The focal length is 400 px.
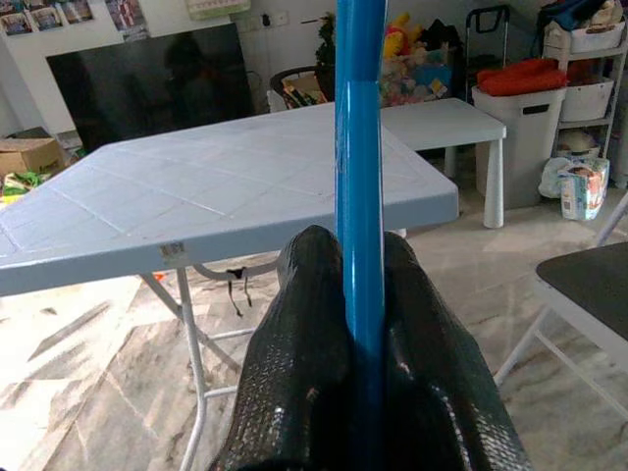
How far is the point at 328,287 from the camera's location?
0.071 meters

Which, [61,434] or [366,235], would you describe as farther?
[61,434]

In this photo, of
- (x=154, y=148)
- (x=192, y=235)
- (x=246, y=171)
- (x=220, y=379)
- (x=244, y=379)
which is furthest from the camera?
(x=220, y=379)

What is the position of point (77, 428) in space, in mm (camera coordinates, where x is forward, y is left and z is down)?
(1177, 689, 572)

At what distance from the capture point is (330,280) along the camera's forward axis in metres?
0.073

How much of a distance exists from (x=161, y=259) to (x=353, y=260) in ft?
1.558

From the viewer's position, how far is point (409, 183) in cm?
54.5

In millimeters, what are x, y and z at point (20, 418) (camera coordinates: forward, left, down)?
(1245, 901, 571)

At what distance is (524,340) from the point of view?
99.9cm

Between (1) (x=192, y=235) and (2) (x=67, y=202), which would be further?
(2) (x=67, y=202)

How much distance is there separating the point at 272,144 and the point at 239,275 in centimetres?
35.5

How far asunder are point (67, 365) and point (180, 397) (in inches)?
20.06

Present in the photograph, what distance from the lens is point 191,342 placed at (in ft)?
3.336

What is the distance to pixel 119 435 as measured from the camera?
113.0cm

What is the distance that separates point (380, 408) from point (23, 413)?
5.240ft

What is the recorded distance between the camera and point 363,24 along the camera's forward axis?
75 millimetres

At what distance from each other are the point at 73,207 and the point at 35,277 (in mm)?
199

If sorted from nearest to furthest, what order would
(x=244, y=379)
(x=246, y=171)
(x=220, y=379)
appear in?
(x=244, y=379)
(x=246, y=171)
(x=220, y=379)

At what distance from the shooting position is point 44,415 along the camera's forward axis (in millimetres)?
1237

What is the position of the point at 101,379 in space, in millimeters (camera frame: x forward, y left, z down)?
(1329, 698, 484)

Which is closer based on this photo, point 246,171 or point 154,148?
point 246,171

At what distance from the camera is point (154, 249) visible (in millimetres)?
494
